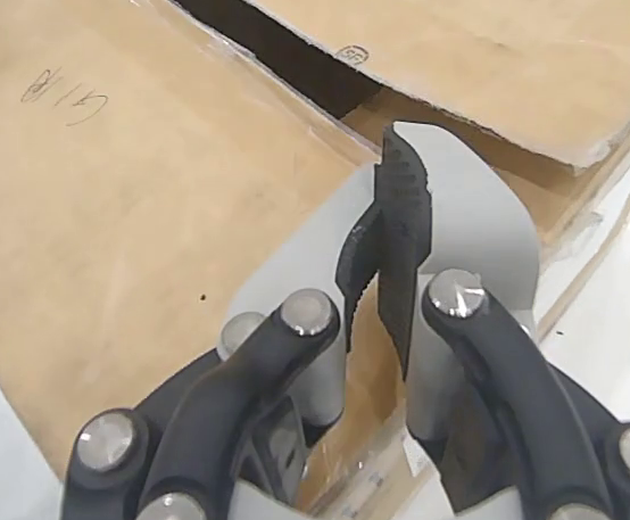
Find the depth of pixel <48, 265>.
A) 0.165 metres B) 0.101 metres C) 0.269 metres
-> A
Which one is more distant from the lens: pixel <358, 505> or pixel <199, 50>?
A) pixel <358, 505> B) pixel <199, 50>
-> B
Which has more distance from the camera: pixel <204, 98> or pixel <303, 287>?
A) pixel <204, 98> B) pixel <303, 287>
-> A
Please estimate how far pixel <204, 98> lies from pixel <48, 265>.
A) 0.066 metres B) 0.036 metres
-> A
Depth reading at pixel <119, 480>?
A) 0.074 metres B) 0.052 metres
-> A
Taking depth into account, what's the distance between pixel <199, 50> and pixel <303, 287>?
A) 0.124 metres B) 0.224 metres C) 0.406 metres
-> A
